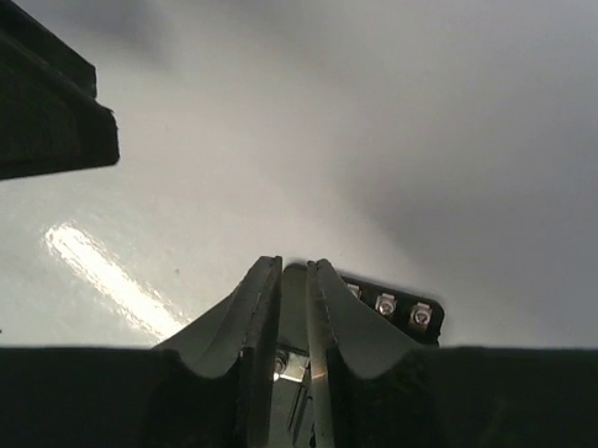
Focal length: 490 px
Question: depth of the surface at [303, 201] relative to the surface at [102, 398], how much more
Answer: 17.8 centimetres

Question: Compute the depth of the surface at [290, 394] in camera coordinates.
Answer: 21.4 centimetres

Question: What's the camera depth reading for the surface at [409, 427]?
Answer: 3.7 centimetres

